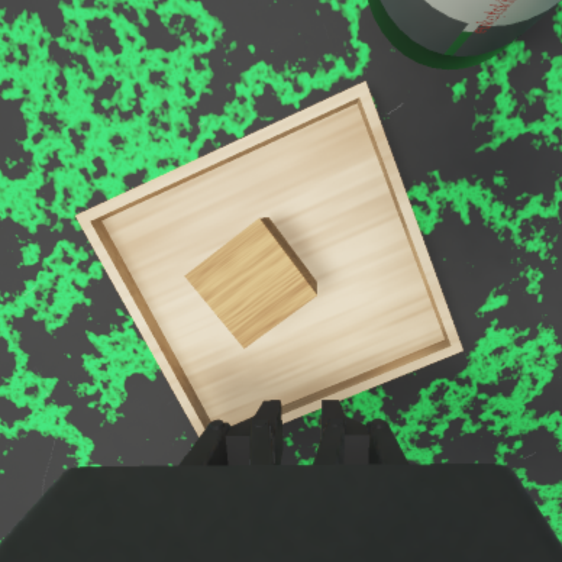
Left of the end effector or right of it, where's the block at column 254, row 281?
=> Left.
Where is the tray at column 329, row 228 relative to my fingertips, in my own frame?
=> 1.1 centimeters to the right, 7.6 centimeters up, 2.5 centimeters forward.
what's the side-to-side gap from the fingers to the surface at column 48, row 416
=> 11.6 centimeters to the left.
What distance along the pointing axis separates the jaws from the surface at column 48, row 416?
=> Around 1.9 centimeters.
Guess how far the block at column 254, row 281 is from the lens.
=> Around 15.0 centimeters.
